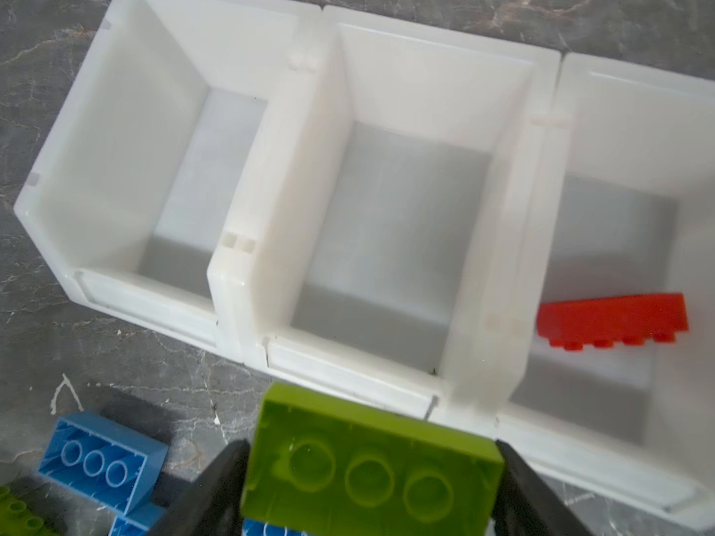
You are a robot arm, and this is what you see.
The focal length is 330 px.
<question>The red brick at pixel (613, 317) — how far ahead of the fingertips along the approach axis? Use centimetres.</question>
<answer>Around 7.9 centimetres forward.</answer>
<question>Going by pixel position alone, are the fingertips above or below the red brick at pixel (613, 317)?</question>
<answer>In the camera image, the fingertips are below the red brick at pixel (613, 317).</answer>
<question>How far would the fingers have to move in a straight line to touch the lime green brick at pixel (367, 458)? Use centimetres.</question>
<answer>I'd put it at 1.3 centimetres.</answer>
